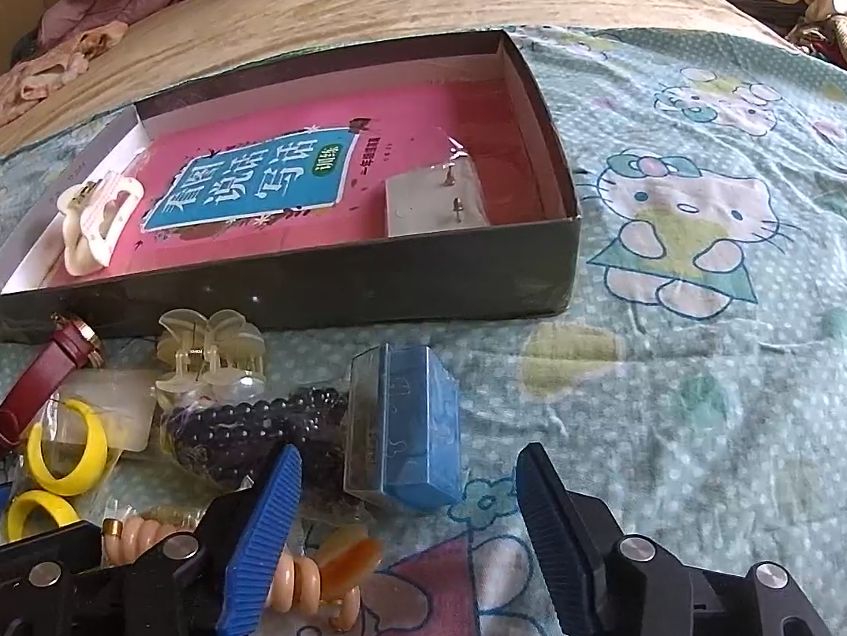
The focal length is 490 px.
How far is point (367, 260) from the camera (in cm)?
15.0
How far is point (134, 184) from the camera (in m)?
0.26
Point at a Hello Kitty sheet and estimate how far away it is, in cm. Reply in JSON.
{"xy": [791, 361], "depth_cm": 13.4}
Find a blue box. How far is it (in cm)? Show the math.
Location: (405, 401)
Opposite edges: (400, 509), (411, 346)
Apparent span = sqrt((411 - 400)^2 + (509 - 346)^2) = 163 px
Real span: about 4.5 cm
Distance from the camera = focal length * real span / apparent span = 490 * 4.5 / 163 = 13.5 cm
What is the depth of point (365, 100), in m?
0.30
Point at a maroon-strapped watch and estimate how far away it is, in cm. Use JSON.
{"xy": [72, 347], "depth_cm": 16.0}
